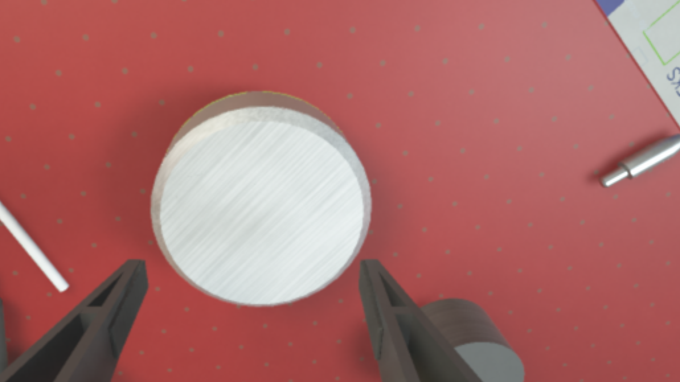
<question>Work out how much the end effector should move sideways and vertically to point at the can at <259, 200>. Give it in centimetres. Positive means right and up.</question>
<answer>(0.1, 1.1)</answer>
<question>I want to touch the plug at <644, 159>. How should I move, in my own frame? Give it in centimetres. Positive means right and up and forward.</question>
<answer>(16.7, 1.3, 7.2)</answer>
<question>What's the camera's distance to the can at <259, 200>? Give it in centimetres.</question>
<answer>18.6</answer>
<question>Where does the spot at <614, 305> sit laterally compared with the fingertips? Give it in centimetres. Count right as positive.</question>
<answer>18.5</answer>
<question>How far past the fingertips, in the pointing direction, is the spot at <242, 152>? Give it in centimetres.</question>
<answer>3.3</answer>
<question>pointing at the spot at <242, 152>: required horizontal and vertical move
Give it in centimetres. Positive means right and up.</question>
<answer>(-0.5, 2.9)</answer>
